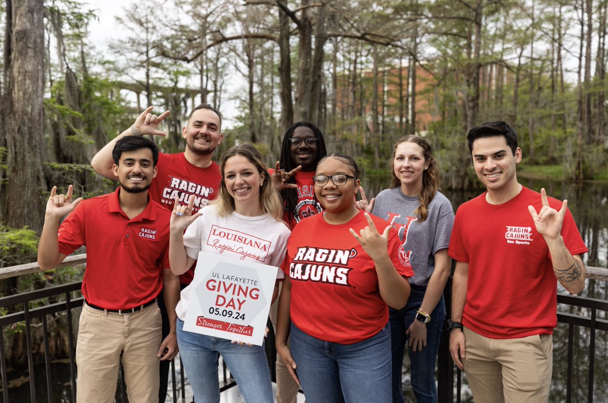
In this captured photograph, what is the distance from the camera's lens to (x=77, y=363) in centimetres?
236

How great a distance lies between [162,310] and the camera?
272 cm

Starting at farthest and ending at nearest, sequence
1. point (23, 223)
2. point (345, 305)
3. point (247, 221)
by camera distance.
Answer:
point (23, 223), point (247, 221), point (345, 305)

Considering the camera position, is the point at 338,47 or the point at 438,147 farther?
the point at 338,47

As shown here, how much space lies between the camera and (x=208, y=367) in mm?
2262

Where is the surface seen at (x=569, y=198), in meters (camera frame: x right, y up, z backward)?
(12.60, 0.12, -19.05)

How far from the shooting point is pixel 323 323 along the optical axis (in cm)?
202

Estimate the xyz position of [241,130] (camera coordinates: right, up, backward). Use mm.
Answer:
(-4216, 4779, -27016)

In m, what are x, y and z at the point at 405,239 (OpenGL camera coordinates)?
(0.65, -0.24, -2.58)

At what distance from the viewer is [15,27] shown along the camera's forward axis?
8.43m

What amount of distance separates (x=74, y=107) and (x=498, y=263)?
480 inches

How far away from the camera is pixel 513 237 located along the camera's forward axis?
2115mm

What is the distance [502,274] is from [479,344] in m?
0.42

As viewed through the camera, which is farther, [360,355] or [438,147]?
[438,147]

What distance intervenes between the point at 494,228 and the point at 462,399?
6647 mm

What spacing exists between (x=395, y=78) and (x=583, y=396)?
39.7 m

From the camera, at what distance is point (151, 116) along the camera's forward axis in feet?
9.93

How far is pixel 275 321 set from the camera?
264 cm

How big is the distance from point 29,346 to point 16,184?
7271 millimetres

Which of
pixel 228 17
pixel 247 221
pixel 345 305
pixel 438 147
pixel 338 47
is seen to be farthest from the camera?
pixel 338 47

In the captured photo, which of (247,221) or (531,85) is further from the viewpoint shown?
(531,85)

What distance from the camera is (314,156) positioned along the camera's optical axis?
308 cm

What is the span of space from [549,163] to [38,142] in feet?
110
